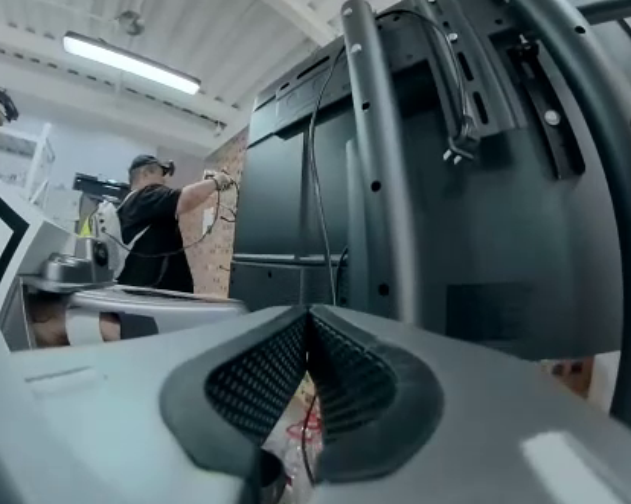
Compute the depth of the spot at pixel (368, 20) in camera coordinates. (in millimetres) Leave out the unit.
206
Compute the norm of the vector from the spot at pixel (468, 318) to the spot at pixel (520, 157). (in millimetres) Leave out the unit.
173
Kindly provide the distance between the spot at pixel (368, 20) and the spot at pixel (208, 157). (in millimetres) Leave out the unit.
3119
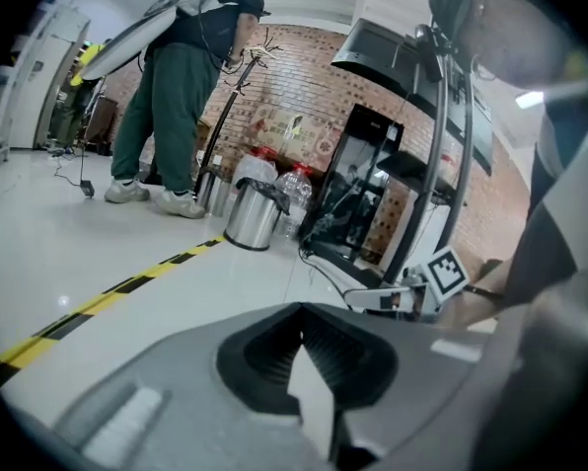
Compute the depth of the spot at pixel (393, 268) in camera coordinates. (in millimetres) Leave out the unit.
492
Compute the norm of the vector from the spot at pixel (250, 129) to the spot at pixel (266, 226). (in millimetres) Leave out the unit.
676
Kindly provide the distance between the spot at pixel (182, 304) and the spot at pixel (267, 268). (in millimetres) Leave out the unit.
339
